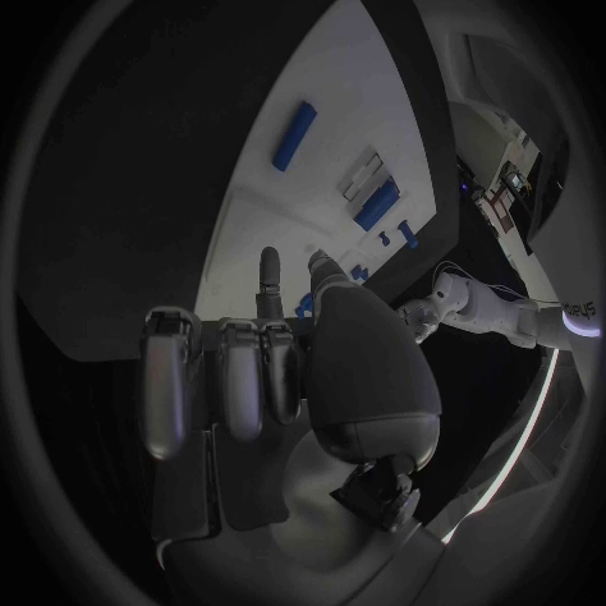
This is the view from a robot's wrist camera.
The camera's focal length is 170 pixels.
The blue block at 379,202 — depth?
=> 186 millimetres
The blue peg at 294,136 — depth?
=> 115 millimetres
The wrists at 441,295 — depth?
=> 380 millimetres
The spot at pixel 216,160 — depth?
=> 118 millimetres
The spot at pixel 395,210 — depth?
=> 241 millimetres
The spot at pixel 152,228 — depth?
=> 131 millimetres
